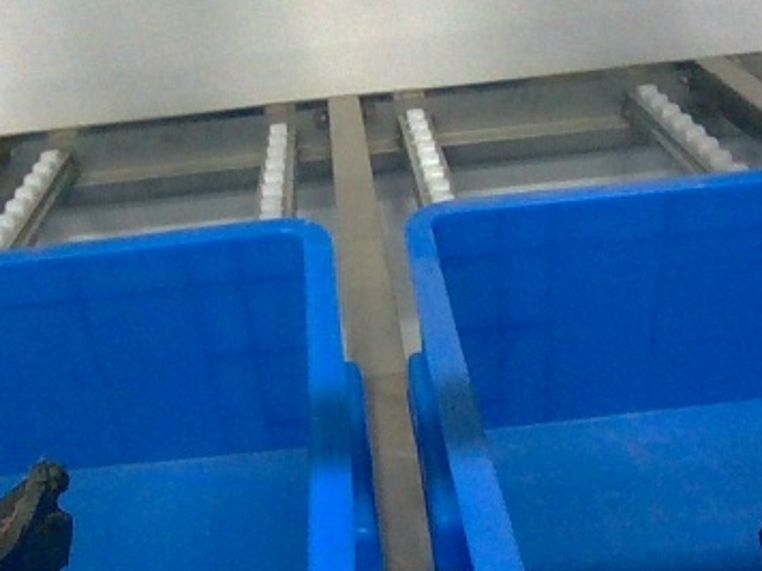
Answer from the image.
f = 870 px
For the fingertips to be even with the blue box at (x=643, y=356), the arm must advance 0.359 metres.
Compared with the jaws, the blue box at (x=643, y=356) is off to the right.
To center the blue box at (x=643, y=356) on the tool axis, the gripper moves 0.166 metres to the right and 0.208 metres down.
